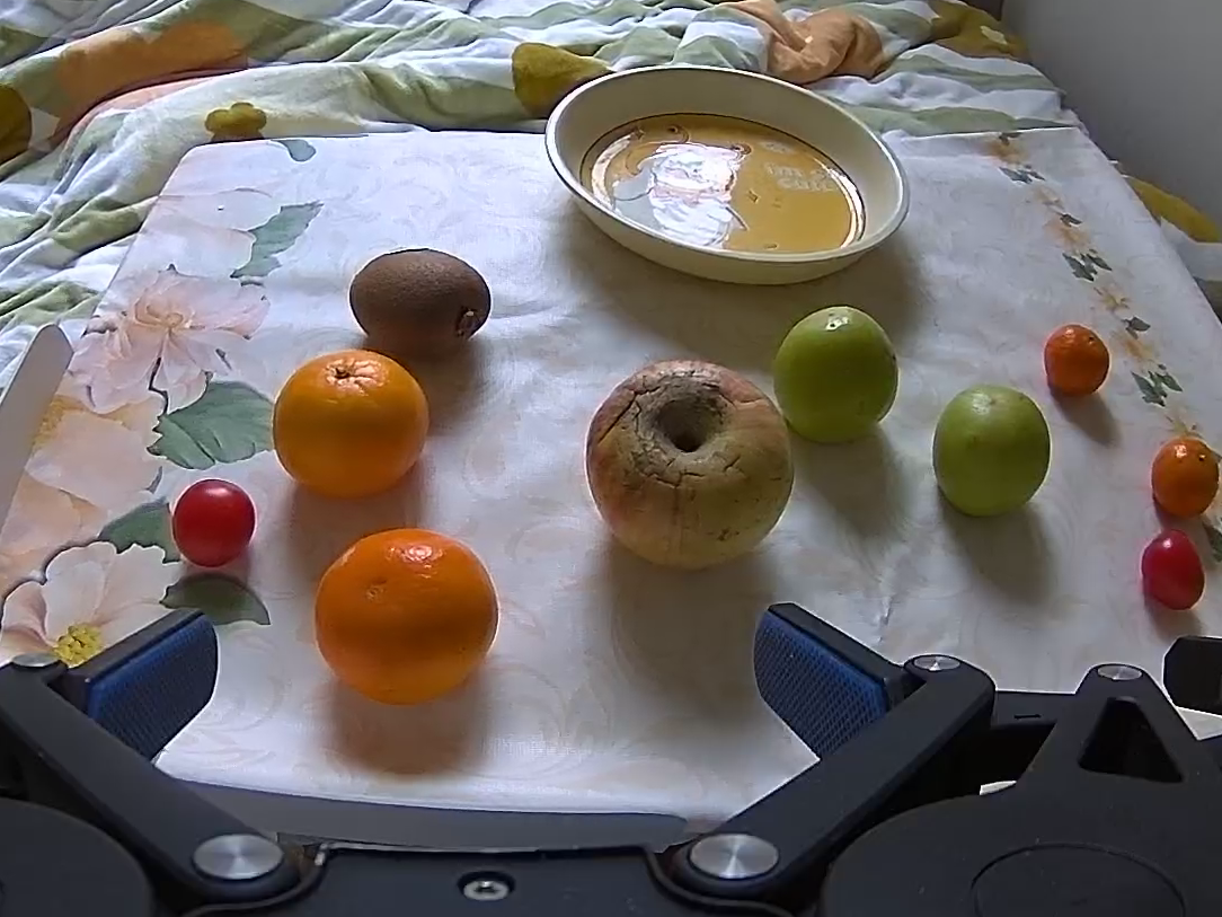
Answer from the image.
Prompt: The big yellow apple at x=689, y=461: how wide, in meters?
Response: To grasp the big yellow apple at x=689, y=461, the gripper must open about 0.069 m.

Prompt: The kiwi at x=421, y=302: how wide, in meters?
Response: To grasp the kiwi at x=421, y=302, the gripper must open about 0.055 m.

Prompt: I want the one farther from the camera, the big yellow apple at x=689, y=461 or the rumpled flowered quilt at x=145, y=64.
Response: When the big yellow apple at x=689, y=461 and the rumpled flowered quilt at x=145, y=64 are compared by camera distance, the farther is the rumpled flowered quilt.

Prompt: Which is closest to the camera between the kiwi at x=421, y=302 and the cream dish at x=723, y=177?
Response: The nearer to the camera, of the kiwi at x=421, y=302 and the cream dish at x=723, y=177, is the kiwi.

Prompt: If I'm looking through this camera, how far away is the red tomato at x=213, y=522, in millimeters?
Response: The camera is separated from the red tomato at x=213, y=522 by 291 mm.

